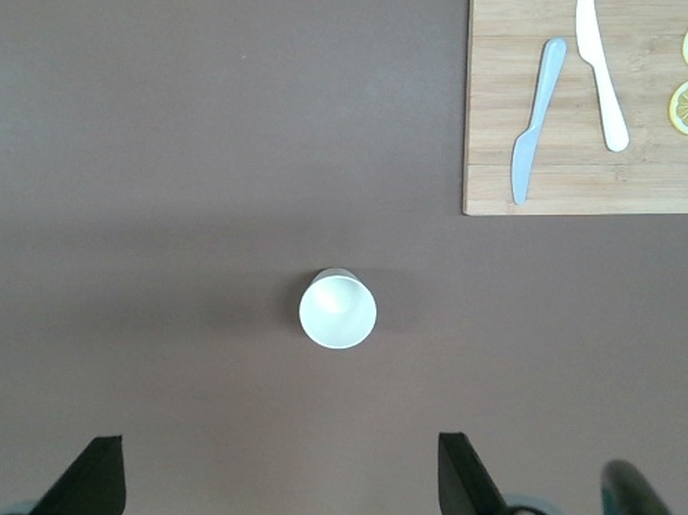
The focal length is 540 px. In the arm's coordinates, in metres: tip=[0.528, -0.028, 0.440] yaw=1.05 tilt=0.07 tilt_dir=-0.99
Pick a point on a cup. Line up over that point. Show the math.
Cup: pixel (338, 309)
Going straight down, the gripper lands at: (314, 232)
Error right in the picture ~ 0.025 m
Error up in the picture ~ -0.074 m
Picture right, in the arm's axes = (cos(yaw), sin(yaw)) = (cos(1.05), sin(1.05)) = (0.498, 0.867)
Picture up, in the arm's axes = (-sin(yaw), cos(yaw)) = (-0.867, 0.498)
Move = error right * picture right + error up * picture up = 0.025 * (0.498, 0.867) + (-0.074) * (-0.867, 0.498) = (0.077, -0.015) m
Target = tip + move = (0.528, -0.028) + (0.077, -0.015) = (0.605, -0.043) m
Length of the move = sqrt(0.077**2 + (-0.015)**2) = 0.078 m
Lined up already (within 0.02 m)? 0.078 >= 0.02, so no
